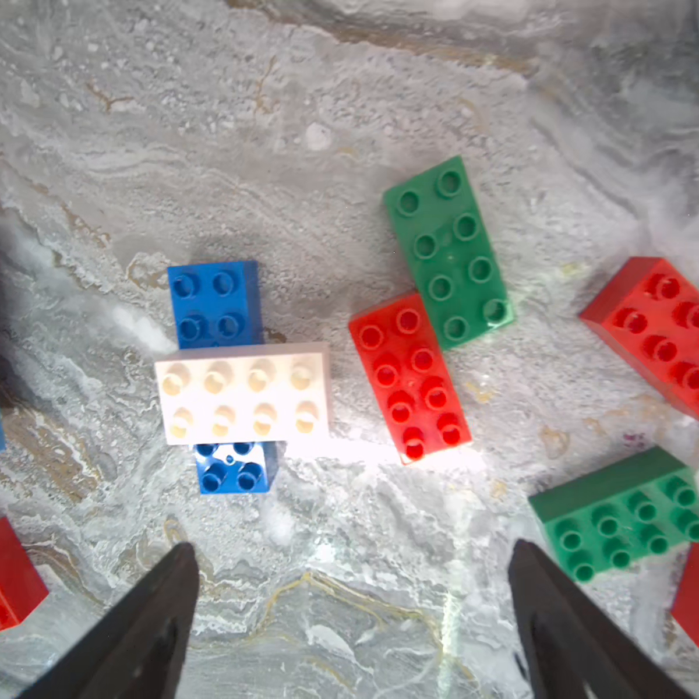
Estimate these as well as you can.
the green brick at 623,513 lateral side vs the fingertips	right
jaw tips to the green brick at 623,513 forward along the gripper's axis (centimetres)	6.0
